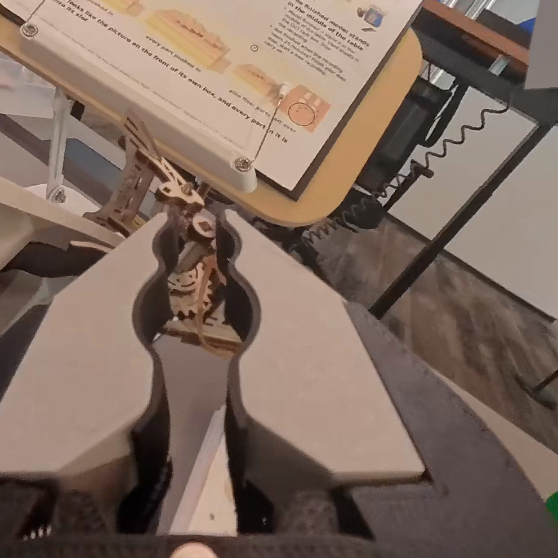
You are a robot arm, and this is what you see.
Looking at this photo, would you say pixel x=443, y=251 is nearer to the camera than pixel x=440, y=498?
no
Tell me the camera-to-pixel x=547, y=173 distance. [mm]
4284 millimetres
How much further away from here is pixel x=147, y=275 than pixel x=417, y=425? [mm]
21 millimetres
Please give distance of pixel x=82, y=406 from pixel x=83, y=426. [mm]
4 millimetres
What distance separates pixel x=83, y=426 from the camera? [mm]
66 millimetres
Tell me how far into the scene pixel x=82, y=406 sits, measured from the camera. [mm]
68 millimetres
